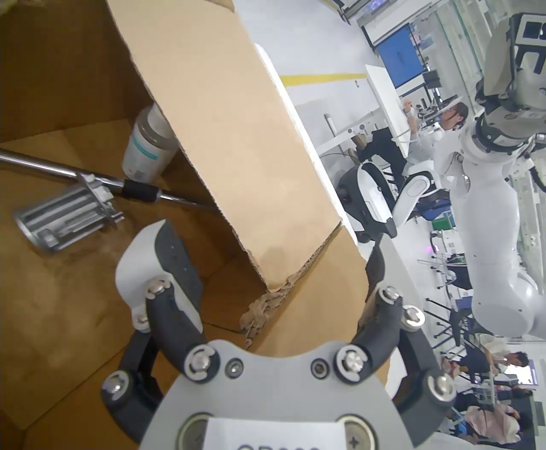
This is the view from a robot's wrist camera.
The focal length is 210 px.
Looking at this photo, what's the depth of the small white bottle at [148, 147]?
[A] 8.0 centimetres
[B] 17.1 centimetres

[B]

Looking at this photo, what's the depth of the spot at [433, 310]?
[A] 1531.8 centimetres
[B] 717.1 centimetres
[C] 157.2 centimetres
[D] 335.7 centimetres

[D]

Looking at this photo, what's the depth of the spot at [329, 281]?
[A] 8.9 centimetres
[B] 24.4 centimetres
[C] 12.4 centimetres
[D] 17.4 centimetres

[D]

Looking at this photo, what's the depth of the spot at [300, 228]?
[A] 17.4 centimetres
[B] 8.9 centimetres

[A]

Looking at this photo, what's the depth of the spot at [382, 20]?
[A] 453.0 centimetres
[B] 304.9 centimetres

[A]

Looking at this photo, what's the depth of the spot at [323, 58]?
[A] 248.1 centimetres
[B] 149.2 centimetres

[A]

